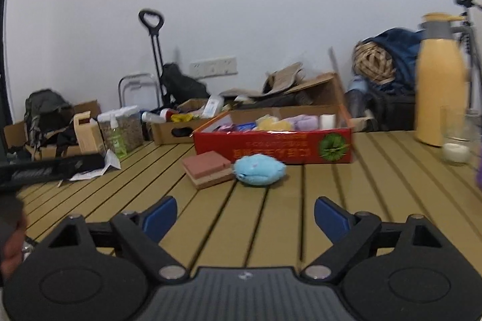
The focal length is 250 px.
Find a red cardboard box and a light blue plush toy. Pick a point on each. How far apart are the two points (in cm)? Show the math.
Red cardboard box: pixel (329, 146), depth ~ 44.4 cm
Light blue plush toy: pixel (257, 170), depth ~ 40.3 cm
Offset across the image ~ 14.2 cm
Depth offset = 44.4 - 40.3 = 4.1 cm
Distance = sqrt(offset across the image**2 + depth offset**2) = sqrt(14.2**2 + 4.1**2) = 14.8 cm
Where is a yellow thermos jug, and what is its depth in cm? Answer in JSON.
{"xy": [441, 69], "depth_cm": 40.1}
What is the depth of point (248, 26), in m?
1.132
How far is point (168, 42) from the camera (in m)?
1.233
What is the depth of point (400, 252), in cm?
5.8
